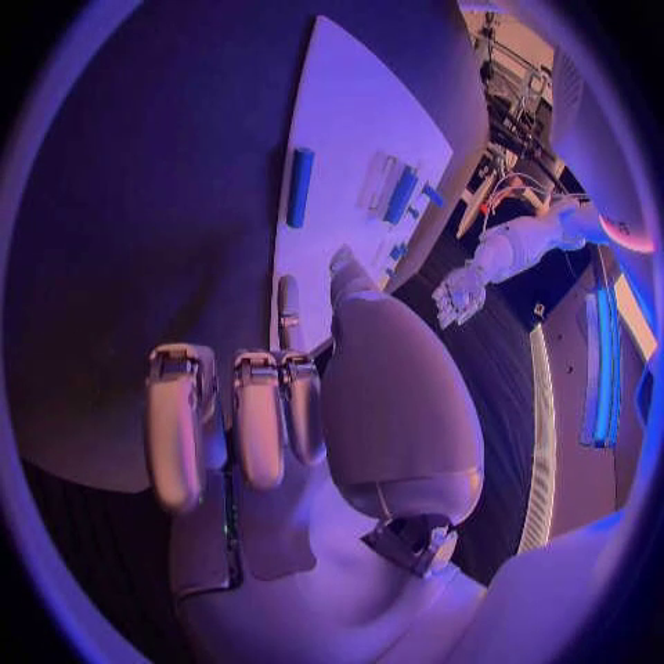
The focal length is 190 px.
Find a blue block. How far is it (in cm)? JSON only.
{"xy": [303, 159], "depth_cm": 10.1}
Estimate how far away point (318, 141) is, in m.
0.11
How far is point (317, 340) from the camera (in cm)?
38.9
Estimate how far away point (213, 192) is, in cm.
9.2
